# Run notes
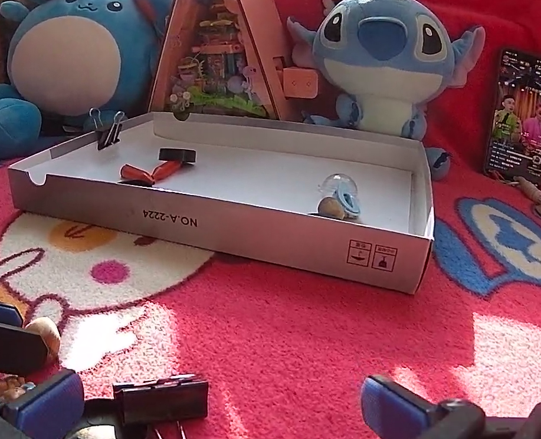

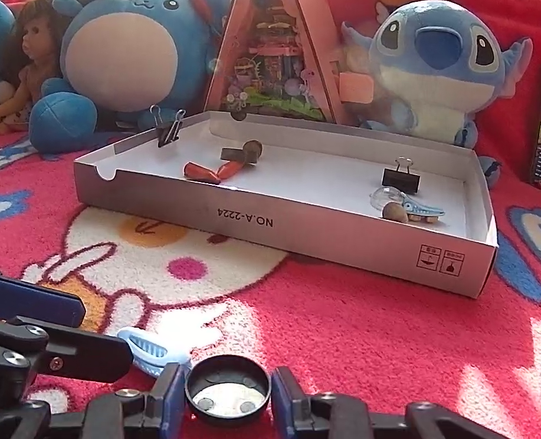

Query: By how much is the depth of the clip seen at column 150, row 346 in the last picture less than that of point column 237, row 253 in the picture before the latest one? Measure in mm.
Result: 82 mm.
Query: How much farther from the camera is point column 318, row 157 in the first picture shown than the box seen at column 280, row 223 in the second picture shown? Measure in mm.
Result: 179 mm.
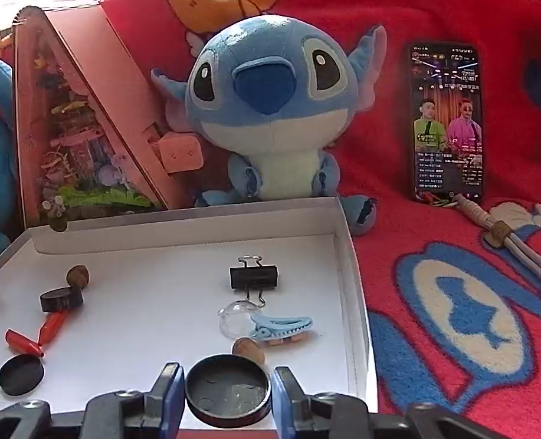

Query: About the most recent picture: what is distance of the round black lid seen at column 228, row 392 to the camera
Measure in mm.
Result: 148 mm.
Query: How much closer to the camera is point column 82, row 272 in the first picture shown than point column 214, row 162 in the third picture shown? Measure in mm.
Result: 166 mm.
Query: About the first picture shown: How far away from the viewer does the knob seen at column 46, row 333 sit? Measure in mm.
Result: 162 mm.
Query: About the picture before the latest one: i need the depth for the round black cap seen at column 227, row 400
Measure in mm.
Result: 143 mm.
